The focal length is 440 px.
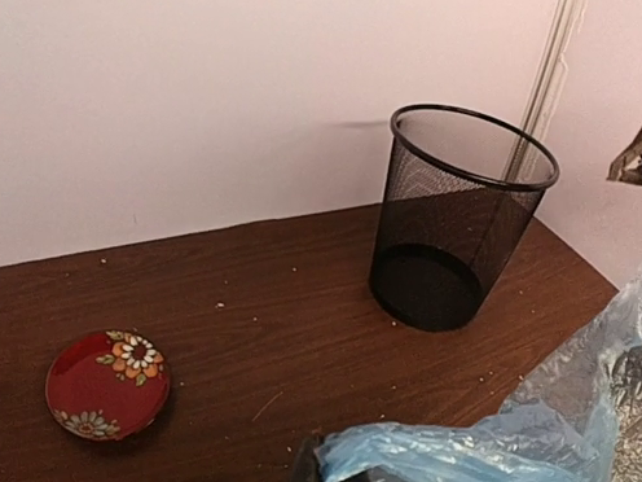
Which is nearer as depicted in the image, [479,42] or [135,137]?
[135,137]

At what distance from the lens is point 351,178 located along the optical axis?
82.8cm

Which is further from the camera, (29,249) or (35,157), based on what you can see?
(29,249)

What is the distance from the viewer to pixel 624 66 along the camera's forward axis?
70.8 cm

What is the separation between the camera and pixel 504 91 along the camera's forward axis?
0.869 meters

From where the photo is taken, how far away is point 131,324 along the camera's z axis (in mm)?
553

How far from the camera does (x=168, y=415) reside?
45.8 cm

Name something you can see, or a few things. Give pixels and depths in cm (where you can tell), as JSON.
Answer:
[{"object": "red flowered plate", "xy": [106, 384], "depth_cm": 46.5}, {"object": "bag", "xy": [480, 458]}]

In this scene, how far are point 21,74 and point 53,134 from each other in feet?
0.331

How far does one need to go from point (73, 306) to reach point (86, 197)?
17.1cm

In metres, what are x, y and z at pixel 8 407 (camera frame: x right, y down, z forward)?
(-0.381, 0.205, 0.411)

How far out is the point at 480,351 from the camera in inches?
23.57

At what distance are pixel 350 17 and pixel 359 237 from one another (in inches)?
14.97

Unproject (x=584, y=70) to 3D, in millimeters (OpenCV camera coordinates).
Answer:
(592, -379, 804)

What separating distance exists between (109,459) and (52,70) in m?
0.491

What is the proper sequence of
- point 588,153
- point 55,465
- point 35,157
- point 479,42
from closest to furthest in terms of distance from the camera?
point 55,465 → point 35,157 → point 479,42 → point 588,153

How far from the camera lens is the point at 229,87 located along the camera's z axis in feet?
2.024

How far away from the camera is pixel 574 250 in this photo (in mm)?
853
